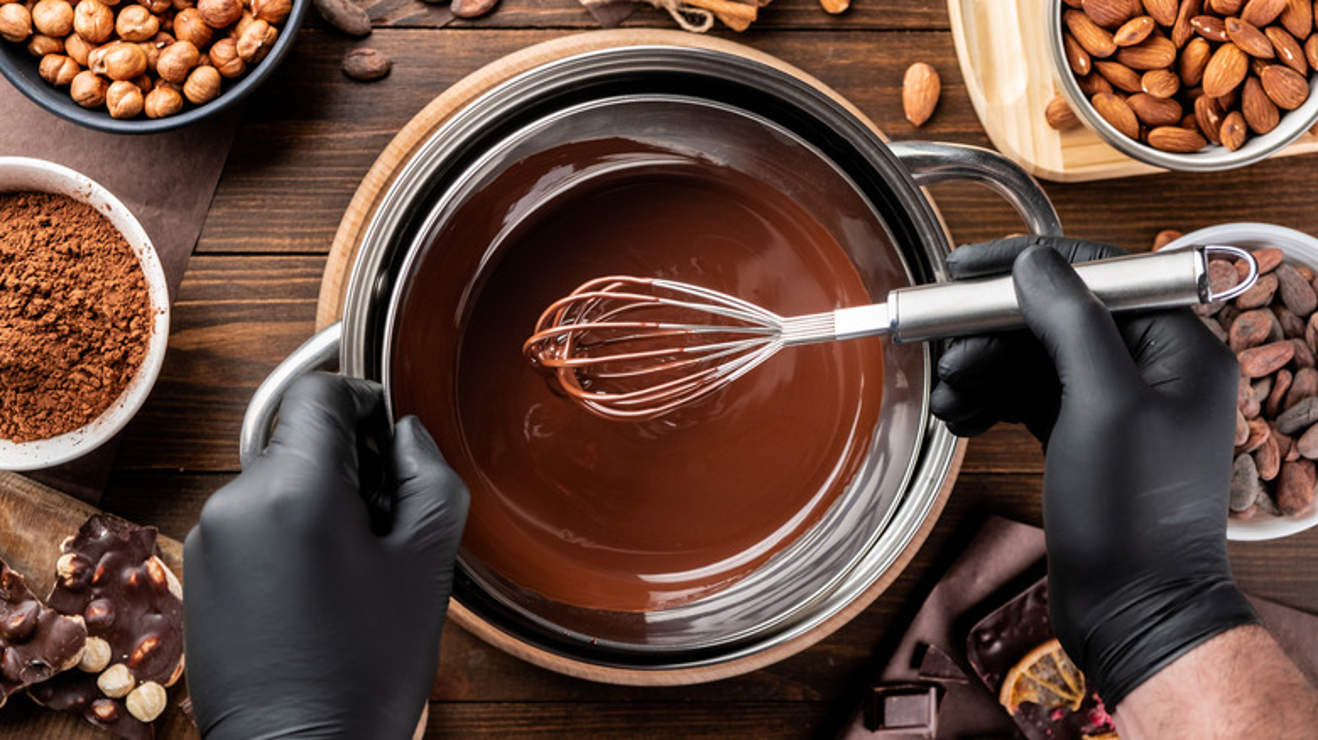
### How far away does the wooden tray seen at (352, 247) sit from the point where this was shot?
about 58.4 cm

### How far back from the lens is the black latex glove seen at (1109, 457)?
about 48.4 cm

### Does the white bowl seen at (1293, 254) lie beyond 100 cm of the camera?
no

### Give me the depth of the melted chocolate.
about 56.0 cm

### whats closer to the camera the spot at pixel (1034, 401) or the spot at pixel (276, 602)
the spot at pixel (276, 602)

### Estimate the distance from the camera to the stainless steel pot.
about 54.9 cm

### What is the depth value of the spot at pixel (837, 573)?
about 55.9 cm

### In the actual world, the stainless steel pot seen at (702, 127) is how far from the black latex glove seen at (1109, 457)?
about 19.4 cm

